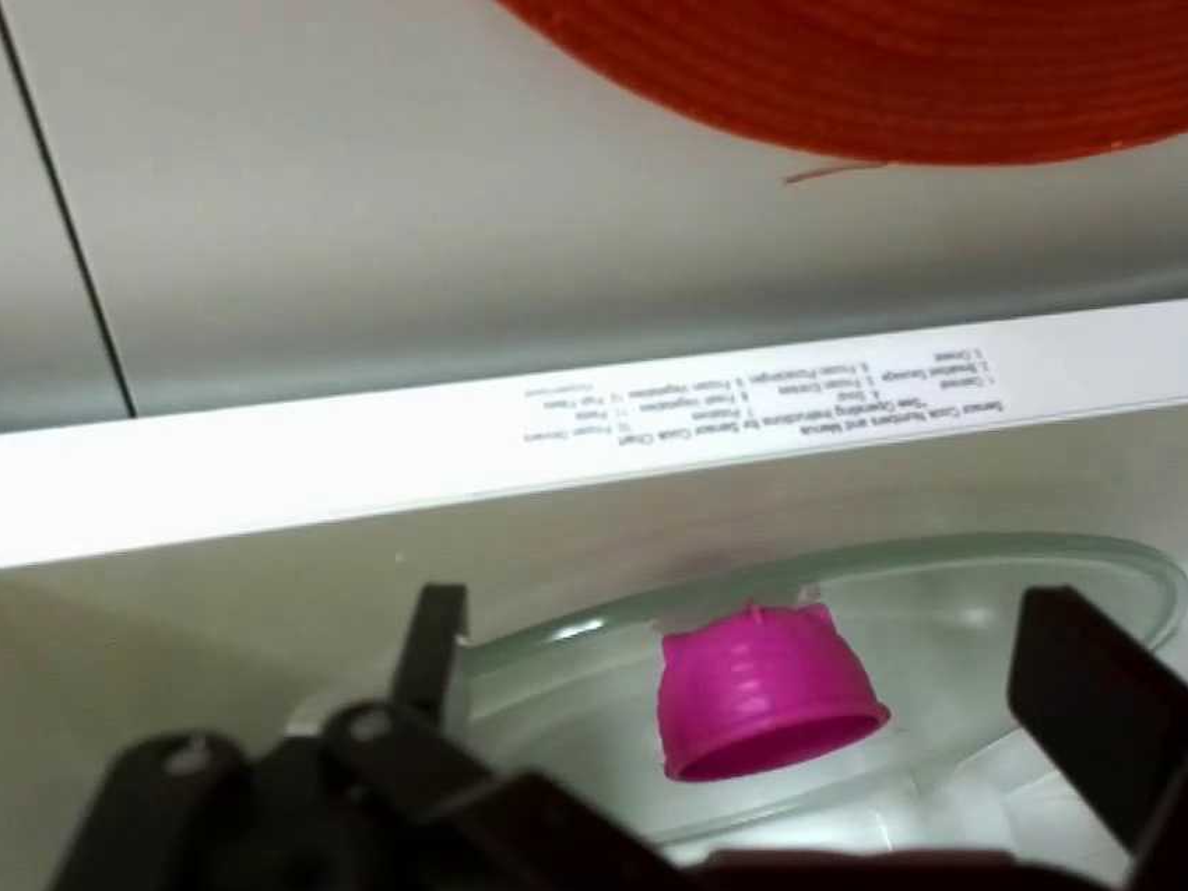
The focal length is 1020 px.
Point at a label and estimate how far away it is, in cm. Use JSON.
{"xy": [903, 389], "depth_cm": 25.3}
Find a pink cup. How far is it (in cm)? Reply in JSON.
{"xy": [766, 694], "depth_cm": 24.9}
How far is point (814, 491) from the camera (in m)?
0.262
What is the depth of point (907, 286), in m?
0.291
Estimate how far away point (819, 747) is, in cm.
28.9
